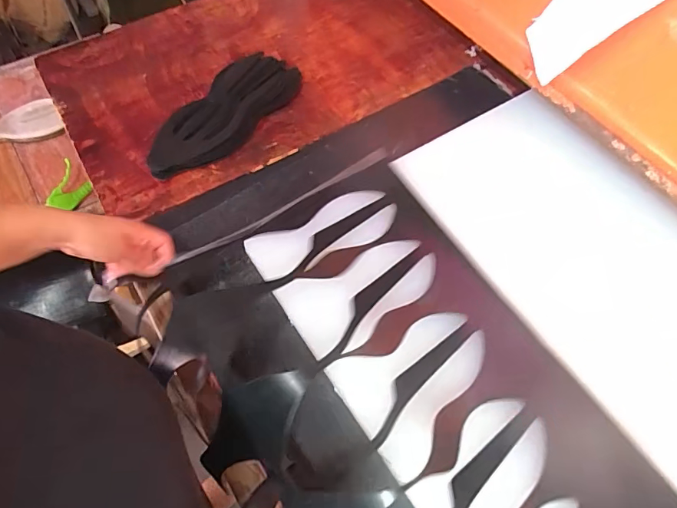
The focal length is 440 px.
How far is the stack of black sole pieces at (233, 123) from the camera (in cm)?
67.1
